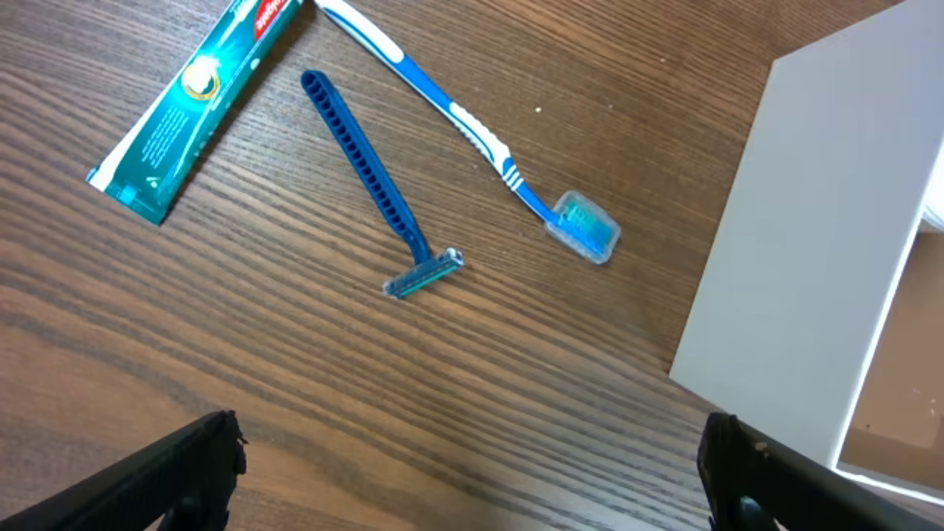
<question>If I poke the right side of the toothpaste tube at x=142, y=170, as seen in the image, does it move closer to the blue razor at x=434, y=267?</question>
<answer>No</answer>
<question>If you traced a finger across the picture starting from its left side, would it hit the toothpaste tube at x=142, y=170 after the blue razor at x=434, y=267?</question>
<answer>No</answer>
